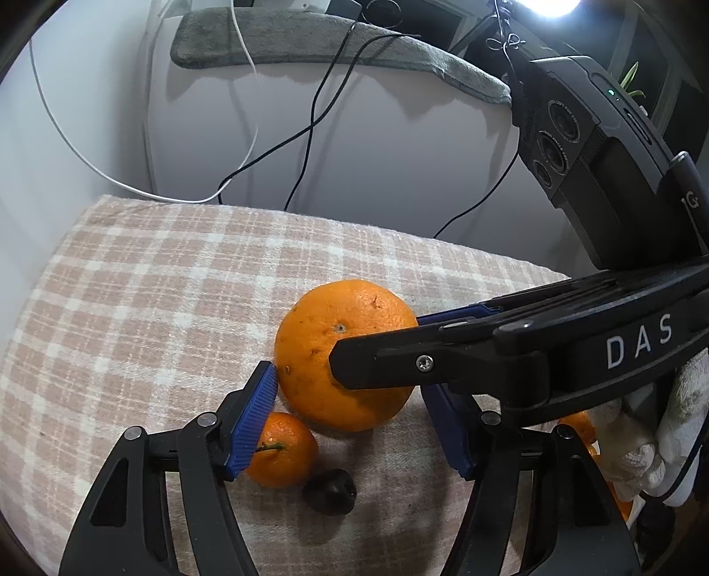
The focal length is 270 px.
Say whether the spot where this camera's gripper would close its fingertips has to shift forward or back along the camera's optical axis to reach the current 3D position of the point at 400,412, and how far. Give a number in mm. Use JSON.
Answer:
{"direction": "forward", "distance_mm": 19}

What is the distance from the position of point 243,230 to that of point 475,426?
204 millimetres

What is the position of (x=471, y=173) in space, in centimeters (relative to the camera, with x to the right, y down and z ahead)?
(19.0, -18.8, 36.2)

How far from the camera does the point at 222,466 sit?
58mm

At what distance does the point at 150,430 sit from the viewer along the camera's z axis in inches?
3.90

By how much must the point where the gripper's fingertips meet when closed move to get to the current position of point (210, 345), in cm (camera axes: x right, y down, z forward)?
(-8.0, -0.5, 1.0)

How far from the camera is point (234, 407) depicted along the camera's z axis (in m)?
0.080

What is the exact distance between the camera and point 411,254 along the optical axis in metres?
0.245

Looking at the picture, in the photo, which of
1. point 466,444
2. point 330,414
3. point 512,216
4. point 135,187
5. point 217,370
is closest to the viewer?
point 466,444

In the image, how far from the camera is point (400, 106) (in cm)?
28.2

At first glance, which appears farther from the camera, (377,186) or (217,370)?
(377,186)

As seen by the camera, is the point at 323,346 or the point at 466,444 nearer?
the point at 466,444

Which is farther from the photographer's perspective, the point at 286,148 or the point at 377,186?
the point at 377,186

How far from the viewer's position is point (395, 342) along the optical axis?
7.9 cm

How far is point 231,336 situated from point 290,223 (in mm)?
113

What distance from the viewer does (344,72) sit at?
0.243m

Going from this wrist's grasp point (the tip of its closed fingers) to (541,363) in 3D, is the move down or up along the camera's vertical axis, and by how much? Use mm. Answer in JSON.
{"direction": "up", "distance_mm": 22}

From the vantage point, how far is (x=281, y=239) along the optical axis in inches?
8.18

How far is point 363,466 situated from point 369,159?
35.4 centimetres

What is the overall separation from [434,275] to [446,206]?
23.4cm

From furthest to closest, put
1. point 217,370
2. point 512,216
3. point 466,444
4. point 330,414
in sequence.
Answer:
point 512,216 → point 217,370 → point 330,414 → point 466,444

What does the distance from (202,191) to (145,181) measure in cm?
10.0

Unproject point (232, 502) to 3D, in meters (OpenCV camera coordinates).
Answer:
(-0.056, 0.100, 0.093)

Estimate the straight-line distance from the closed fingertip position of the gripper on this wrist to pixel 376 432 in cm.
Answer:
4.6

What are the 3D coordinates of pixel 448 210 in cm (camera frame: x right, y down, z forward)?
(16.6, -14.1, 41.9)

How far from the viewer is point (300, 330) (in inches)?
4.49

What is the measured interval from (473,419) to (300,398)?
0.070 m
